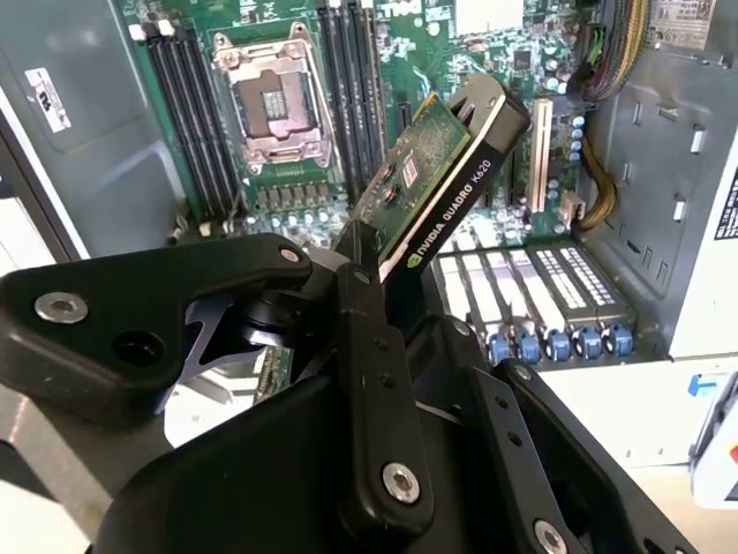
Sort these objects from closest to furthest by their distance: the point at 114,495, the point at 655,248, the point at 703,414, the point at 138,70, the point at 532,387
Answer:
the point at 114,495
the point at 532,387
the point at 655,248
the point at 138,70
the point at 703,414

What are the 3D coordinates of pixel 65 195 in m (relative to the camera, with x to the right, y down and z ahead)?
(-0.162, -0.043, 0.242)

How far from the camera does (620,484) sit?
84mm

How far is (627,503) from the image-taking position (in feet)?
0.26

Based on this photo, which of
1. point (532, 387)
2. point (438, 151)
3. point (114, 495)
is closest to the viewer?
point (114, 495)

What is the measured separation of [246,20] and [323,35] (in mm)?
54

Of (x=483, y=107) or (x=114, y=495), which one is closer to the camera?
(x=114, y=495)

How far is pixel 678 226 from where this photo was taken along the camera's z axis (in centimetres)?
25.7

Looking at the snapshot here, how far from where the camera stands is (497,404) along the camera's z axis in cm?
8.9

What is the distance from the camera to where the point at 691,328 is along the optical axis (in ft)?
0.87

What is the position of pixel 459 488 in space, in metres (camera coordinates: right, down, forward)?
(0.015, 0.035, 0.074)

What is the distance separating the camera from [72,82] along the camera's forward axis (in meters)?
0.26

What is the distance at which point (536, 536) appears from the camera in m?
0.06

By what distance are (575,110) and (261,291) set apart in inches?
12.68

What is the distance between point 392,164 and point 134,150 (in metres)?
0.23

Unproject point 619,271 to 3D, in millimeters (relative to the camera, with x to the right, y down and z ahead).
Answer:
(183, -3, 329)

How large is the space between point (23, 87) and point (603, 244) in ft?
1.25

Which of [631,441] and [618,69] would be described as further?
[631,441]

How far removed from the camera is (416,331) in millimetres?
124

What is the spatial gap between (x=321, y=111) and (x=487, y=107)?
9.54 inches

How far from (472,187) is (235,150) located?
28.2 centimetres

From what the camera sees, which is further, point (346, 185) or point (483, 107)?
point (346, 185)

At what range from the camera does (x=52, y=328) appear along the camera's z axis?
61mm
